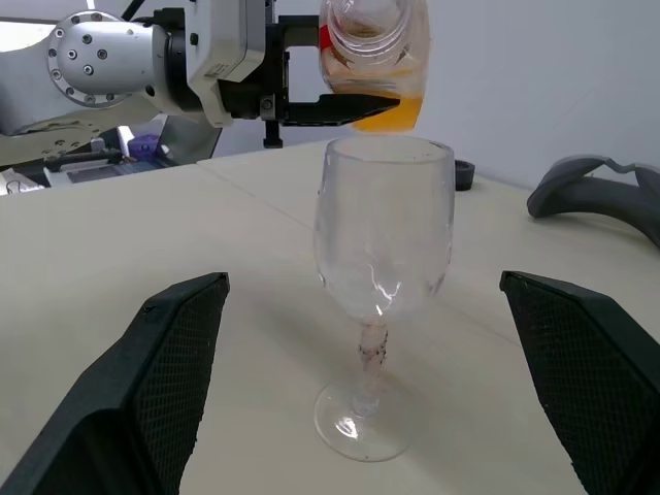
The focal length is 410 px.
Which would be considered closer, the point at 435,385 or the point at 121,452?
the point at 121,452

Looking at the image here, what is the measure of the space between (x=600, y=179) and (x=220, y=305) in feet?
1.90

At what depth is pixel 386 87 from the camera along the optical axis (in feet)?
0.73

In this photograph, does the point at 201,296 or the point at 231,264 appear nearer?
the point at 201,296

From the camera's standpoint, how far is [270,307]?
1.165 ft

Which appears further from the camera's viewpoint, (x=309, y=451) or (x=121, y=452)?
(x=309, y=451)

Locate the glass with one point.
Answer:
[384,237]

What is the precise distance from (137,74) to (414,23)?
157mm

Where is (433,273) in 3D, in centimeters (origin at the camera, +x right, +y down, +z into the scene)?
(5.4, 1.3, 18.9)

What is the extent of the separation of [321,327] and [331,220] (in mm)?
170

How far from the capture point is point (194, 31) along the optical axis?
0.627ft

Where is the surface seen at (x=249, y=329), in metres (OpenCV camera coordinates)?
(-0.056, 0.068, 0.328)

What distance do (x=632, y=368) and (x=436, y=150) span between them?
128mm

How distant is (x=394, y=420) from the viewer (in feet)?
0.84

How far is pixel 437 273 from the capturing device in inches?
7.56

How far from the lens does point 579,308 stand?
0.243 feet

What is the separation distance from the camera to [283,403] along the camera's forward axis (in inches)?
10.41

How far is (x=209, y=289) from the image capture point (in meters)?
0.09
